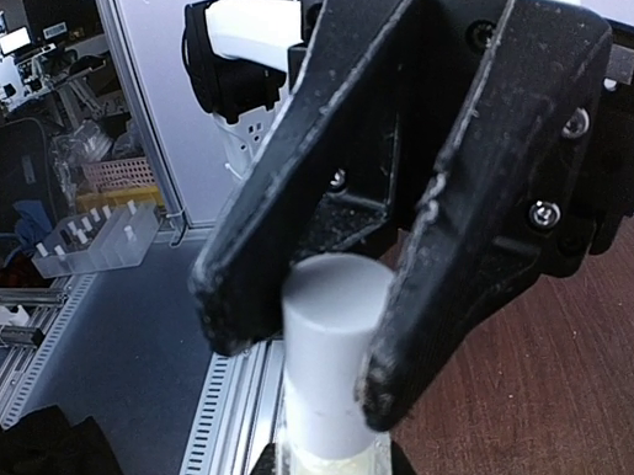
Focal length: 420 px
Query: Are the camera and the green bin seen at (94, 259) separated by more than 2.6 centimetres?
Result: I'd need a view that shows the green bin, and this one doesn't.
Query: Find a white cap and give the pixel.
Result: (336, 341)
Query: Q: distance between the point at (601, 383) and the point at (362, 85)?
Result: 57.8 centimetres
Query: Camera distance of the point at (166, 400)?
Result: 53.9 centimetres
